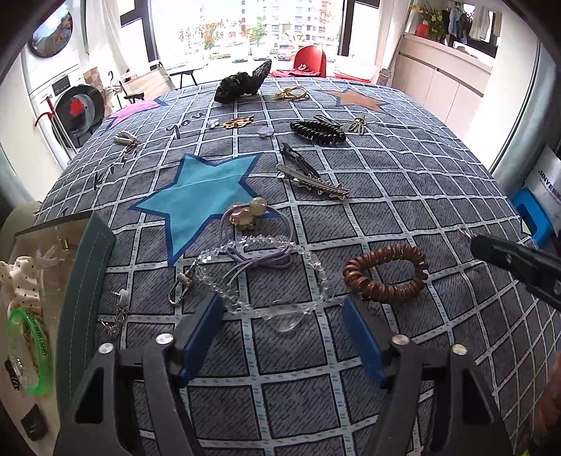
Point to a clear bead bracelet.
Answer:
(267,242)

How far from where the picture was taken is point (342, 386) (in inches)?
3.80

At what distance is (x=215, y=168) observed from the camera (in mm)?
193

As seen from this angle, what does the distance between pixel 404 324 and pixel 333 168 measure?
0.15 meters

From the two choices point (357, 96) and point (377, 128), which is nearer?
point (377, 128)

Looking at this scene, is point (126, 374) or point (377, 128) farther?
point (377, 128)

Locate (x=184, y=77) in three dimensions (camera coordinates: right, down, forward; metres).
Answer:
(-0.765, -1.259, 1.200)

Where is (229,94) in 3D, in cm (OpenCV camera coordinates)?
(-8.7, -23.4, 28.5)

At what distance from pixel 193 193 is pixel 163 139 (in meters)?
0.14

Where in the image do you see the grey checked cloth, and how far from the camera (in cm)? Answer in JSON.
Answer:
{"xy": [404, 196], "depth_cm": 17.8}

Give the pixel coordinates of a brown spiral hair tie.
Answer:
(385, 273)

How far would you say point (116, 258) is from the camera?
5.38 inches

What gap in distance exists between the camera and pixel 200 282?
0.426ft

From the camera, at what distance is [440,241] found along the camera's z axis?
0.15m

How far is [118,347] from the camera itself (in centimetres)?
9.9

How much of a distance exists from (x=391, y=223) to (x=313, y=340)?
11.2 centimetres

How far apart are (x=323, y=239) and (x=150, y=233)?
0.441ft

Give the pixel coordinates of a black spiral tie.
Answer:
[317,132]

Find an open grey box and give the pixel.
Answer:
(87, 266)

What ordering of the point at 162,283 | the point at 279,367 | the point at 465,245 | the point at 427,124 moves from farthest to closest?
the point at 427,124
the point at 465,245
the point at 162,283
the point at 279,367

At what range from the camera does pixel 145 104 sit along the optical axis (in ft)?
1.17

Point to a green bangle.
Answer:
(31, 350)

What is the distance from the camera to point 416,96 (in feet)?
4.12
